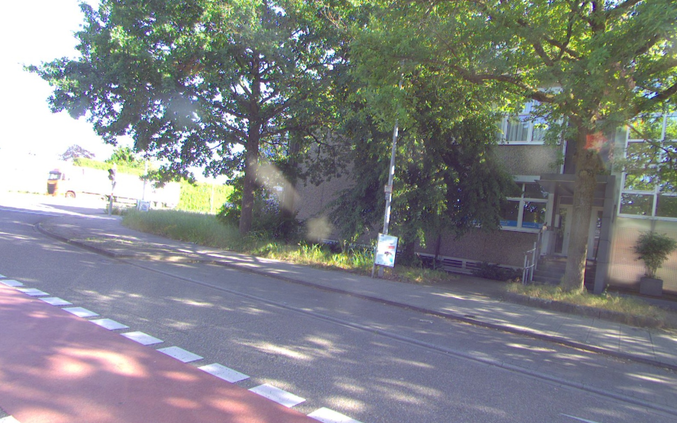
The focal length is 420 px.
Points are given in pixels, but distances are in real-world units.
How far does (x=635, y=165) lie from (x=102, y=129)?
2019cm

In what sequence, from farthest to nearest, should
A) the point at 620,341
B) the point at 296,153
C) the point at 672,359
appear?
the point at 296,153, the point at 620,341, the point at 672,359

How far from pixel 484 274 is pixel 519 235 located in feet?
9.03

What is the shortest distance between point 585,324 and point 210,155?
16.3 metres

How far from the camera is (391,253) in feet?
39.7

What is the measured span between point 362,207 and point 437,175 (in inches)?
109

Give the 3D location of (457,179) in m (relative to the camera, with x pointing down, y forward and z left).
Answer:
(-1.03, 13.70, -3.94)

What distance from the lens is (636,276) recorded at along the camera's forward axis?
608 inches

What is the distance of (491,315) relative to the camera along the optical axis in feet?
27.7

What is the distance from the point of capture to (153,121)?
18.3 m

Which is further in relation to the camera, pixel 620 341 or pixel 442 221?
pixel 442 221

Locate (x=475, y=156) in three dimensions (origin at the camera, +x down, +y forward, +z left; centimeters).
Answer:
(-184, 1445, -477)

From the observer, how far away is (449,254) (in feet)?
65.7

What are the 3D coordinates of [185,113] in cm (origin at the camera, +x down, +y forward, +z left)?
(-314, 1473, 508)

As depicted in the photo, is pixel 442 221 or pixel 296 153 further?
pixel 296 153

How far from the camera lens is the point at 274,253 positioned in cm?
1431

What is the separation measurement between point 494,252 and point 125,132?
16589 millimetres

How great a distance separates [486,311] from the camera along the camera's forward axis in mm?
8688

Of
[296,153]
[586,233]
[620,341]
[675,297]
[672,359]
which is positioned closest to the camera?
[672,359]

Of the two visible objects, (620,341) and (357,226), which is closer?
(620,341)

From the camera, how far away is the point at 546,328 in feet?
25.3

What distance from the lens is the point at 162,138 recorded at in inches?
843

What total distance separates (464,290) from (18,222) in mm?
18385
